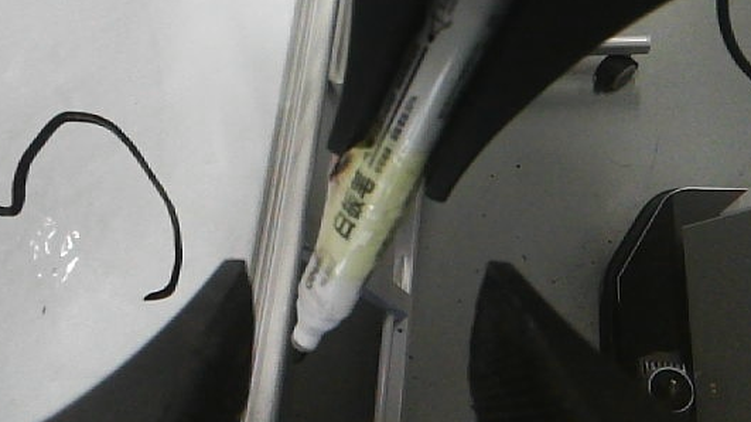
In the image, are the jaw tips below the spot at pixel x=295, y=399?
No.
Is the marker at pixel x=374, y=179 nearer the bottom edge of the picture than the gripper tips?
No.
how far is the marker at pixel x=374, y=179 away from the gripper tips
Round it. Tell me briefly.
The marker at pixel x=374, y=179 sits 4cm from the gripper's fingertips.
